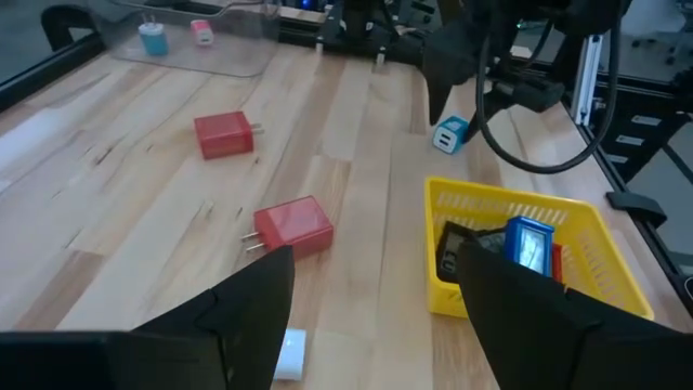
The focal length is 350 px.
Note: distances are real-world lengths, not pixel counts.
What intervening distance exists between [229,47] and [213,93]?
0.242ft

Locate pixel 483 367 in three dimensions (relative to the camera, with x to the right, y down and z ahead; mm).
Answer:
(99, 124, 257)

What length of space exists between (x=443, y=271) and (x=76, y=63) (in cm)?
56.4

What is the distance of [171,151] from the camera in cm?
38.8

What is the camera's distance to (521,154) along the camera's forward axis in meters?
0.461

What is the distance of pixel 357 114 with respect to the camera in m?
0.485

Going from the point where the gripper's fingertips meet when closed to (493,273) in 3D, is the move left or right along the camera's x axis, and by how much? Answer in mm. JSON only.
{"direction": "right", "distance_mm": 25}

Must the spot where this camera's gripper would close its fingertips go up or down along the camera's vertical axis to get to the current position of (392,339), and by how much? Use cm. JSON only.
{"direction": "down", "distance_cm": 8.8}

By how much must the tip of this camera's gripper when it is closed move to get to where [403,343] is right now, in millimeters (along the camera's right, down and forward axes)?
(31, 91, 155)

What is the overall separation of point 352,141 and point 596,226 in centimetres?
26.8

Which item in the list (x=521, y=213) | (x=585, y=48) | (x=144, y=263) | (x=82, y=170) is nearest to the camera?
(x=144, y=263)

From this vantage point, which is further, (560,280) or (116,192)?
(116,192)

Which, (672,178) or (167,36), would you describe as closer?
(167,36)

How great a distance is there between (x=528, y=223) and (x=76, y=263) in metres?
0.369

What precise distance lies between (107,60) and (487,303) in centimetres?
62.3

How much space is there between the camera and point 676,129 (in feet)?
2.061

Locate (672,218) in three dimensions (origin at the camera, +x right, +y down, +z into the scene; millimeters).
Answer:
(1687, 101, 1804)

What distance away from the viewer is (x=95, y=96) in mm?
442

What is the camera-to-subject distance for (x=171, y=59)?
1.684 ft

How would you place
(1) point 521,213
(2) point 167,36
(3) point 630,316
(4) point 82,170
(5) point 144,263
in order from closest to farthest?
(3) point 630,316 → (5) point 144,263 → (1) point 521,213 → (4) point 82,170 → (2) point 167,36

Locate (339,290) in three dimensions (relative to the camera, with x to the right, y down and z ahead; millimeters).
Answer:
(-8, 76, 290)

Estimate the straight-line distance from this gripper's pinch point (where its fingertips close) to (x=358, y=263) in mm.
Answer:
204

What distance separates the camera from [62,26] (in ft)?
1.766

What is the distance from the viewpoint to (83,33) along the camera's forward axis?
543 mm

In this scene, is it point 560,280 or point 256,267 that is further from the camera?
point 560,280

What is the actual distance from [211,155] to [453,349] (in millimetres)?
303

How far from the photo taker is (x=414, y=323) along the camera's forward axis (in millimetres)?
276
